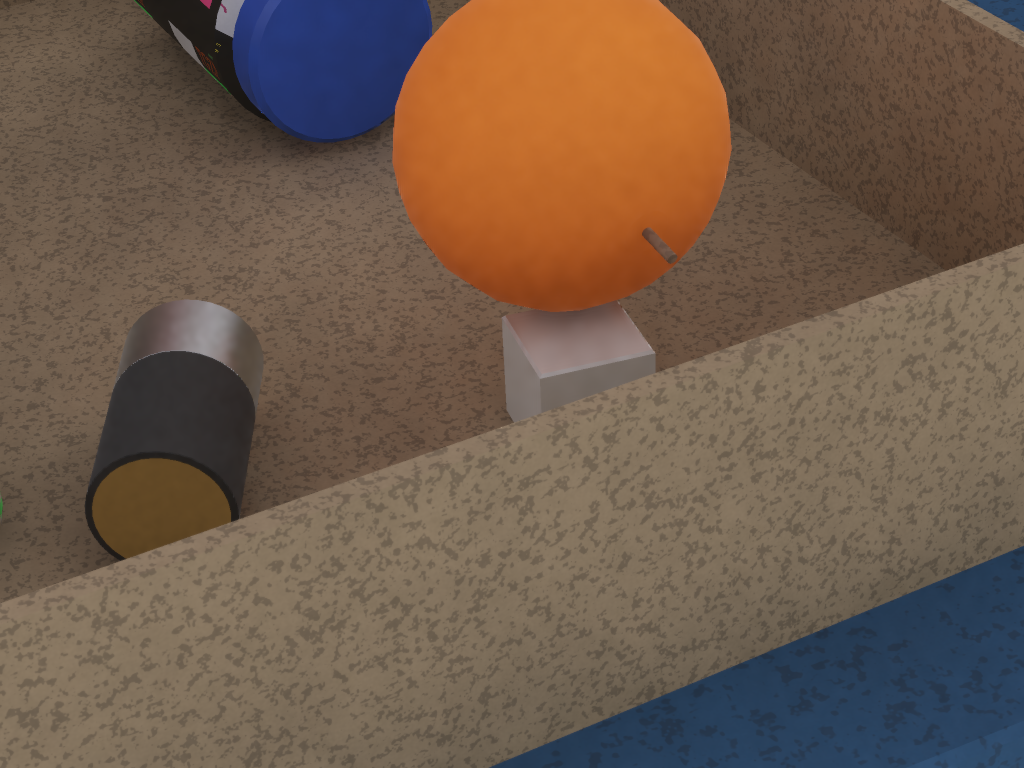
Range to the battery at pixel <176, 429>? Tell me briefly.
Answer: Estimated at 48.8 cm.
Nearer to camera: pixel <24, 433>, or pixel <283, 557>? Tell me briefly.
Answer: The nearer one is pixel <283, 557>.
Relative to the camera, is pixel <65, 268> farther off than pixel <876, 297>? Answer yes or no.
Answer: yes
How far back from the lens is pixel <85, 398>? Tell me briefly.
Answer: Around 55.8 cm.
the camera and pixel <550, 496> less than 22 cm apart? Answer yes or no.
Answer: no
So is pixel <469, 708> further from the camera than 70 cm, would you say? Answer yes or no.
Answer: no
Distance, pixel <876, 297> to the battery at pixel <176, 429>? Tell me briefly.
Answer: About 15.1 cm apart.
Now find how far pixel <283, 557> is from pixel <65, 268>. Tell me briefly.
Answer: Just about 23.5 cm.
